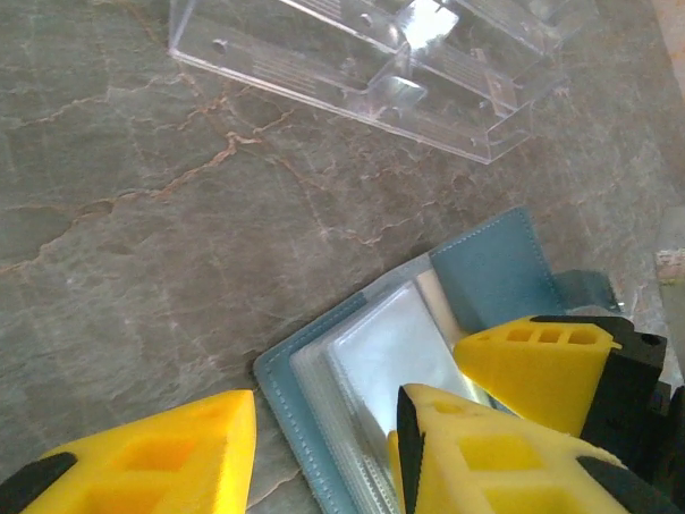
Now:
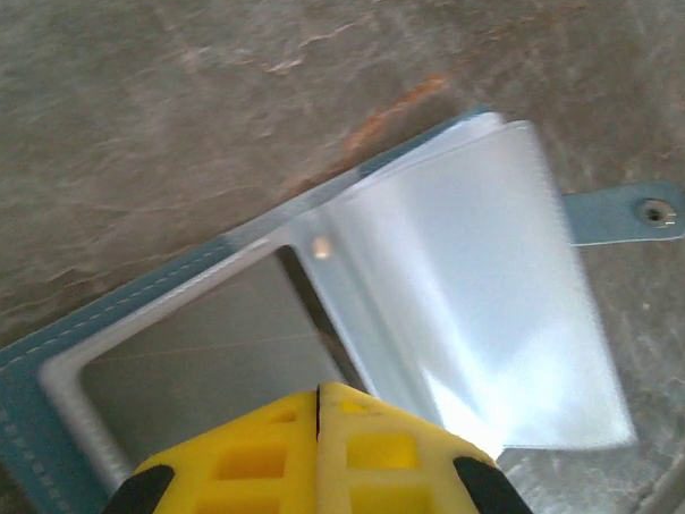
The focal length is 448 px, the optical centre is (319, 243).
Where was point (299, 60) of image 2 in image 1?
[379, 238]
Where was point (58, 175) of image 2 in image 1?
[254, 293]
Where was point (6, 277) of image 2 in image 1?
[223, 348]
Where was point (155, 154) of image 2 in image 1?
[301, 287]
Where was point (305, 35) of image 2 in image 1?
[384, 224]
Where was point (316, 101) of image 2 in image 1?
[387, 264]
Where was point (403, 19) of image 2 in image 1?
[438, 217]
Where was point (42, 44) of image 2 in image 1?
[256, 220]
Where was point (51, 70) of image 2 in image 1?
[258, 234]
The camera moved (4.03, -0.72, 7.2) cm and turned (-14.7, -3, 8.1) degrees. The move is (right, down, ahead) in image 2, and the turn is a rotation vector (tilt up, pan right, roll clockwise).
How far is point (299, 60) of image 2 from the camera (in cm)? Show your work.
Same point in image 1: (379, 238)
Lens distortion: small
Without the rotation = (379, 238) rotated by (14.7, 3, -8.1) degrees = (396, 109)
Shift in x = 396 - 299 = 97 px
Pixels from centre = 396 - 319 = 77 px
Depth = (focal length * move right - pixels from centre * move ahead) / shift = (448 * 4.03 - 77 * 7.2) / 97 = (1805.44 - 554.4) / 97 = 1251.04 / 97 = 12.9 cm
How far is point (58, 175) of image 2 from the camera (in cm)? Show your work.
Same point in image 1: (254, 293)
Lens distortion: small
Without the rotation = (254, 293) rotated by (14.7, 3, -8.1) degrees = (277, 185)
Shift in x = 277 - 58 = 219 px
Pixels from centre = 277 - 319 = -42 px
Depth = (focal length * move right - pixels from centre * move ahead) / shift = (448 * 4.03 - (-42) * 7.2) / 219 = (1805.44 - (-302.4)) / 219 = 2107.84 / 219 = 9.6 cm
